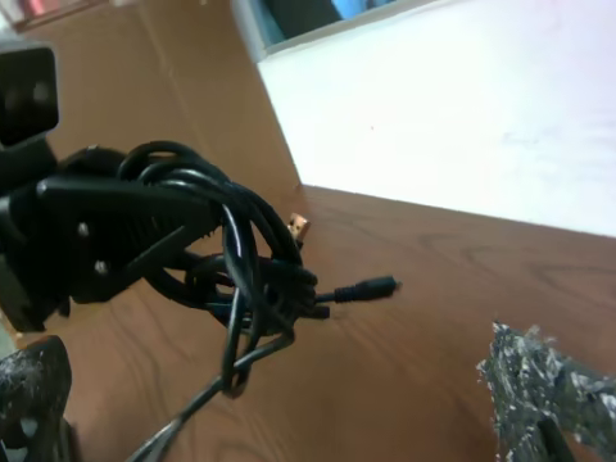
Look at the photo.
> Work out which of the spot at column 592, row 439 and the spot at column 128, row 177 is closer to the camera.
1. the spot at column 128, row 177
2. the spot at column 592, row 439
2
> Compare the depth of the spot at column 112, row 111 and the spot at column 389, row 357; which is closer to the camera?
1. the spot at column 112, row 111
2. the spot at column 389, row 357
2
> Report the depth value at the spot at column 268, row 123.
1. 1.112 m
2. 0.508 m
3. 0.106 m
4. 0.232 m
1
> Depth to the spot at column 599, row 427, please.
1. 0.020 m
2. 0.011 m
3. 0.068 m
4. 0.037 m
3
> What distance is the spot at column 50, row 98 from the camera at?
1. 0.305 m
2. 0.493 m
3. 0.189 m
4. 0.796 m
3
